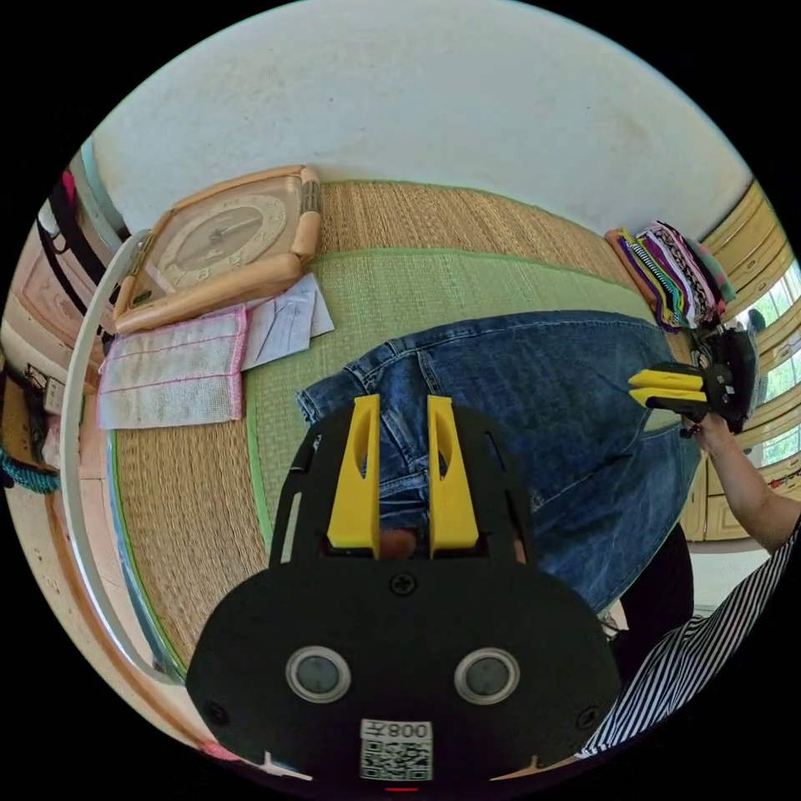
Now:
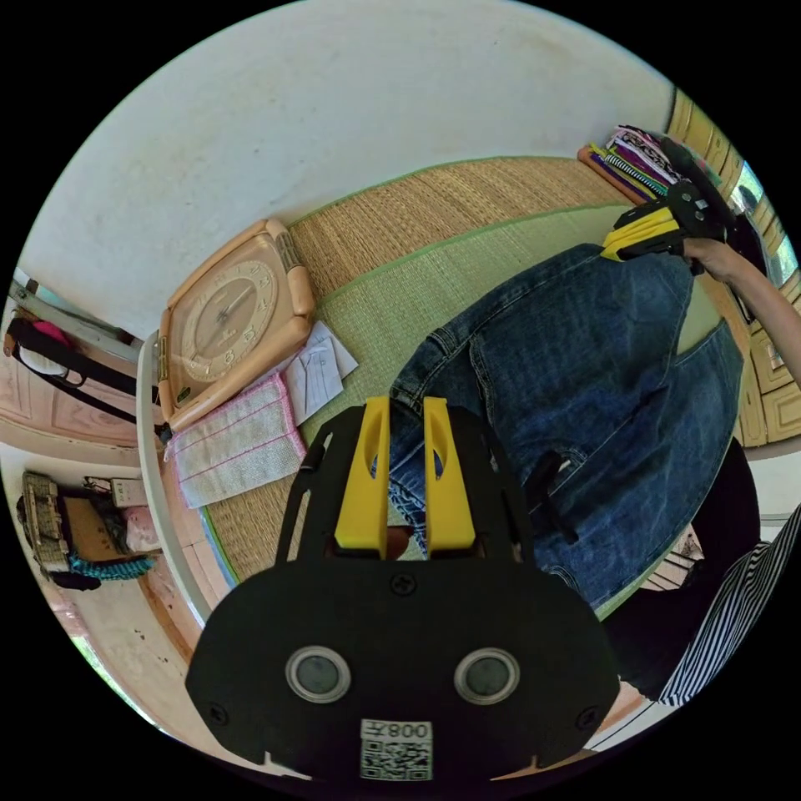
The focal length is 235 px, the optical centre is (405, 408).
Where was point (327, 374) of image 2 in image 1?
[297, 326]
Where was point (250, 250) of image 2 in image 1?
[275, 187]
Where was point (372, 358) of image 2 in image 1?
[351, 328]
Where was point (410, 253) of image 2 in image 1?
[426, 248]
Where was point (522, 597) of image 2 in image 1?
on the gripper
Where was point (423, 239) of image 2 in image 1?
[442, 241]
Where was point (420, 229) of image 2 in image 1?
[443, 233]
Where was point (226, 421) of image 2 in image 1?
[170, 341]
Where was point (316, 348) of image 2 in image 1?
[296, 297]
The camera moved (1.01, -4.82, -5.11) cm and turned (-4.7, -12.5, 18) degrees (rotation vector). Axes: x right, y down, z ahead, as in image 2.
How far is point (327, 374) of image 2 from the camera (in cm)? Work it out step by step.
In image 1: (297, 326)
Lens distortion: too large to triangulate
Depth: about 40.9 cm
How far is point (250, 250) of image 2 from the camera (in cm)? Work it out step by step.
In image 1: (275, 187)
Lens distortion: too large to triangulate
Depth: about 45.2 cm
